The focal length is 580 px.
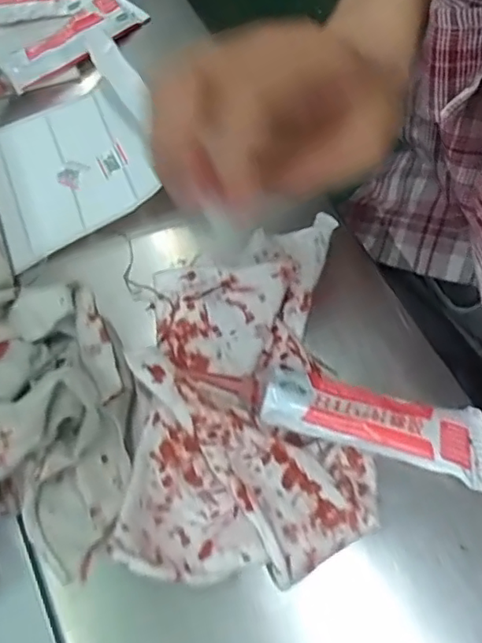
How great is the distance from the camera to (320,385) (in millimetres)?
287

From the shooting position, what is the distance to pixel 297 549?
0.863 ft

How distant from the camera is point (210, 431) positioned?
27.4 centimetres

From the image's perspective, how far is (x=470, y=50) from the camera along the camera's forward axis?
22.4 cm

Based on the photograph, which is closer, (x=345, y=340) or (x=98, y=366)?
(x=98, y=366)

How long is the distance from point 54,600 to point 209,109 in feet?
0.75

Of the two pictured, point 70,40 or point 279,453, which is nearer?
point 279,453

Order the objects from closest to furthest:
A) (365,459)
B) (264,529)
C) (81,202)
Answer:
(264,529) → (365,459) → (81,202)

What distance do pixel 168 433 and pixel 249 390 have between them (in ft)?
0.15

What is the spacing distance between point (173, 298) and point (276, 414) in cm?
8.3

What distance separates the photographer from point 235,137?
0.633 ft

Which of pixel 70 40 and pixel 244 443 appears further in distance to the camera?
pixel 70 40

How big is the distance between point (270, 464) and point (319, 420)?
29 mm

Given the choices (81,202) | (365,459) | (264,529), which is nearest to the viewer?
(264,529)

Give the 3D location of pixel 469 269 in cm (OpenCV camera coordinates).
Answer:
(13.7, -3.2, 34.7)

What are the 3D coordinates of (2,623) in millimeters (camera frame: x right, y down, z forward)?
(-108, 134, 292)

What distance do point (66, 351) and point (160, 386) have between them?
0.06 meters

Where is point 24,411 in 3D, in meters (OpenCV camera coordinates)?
(-0.098, 0.039, 0.276)

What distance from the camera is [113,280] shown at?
47.3 cm

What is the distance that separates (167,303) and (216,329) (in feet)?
0.10

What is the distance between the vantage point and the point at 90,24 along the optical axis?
0.37 meters

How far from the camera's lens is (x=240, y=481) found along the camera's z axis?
266 millimetres

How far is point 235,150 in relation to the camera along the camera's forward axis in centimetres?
19.5
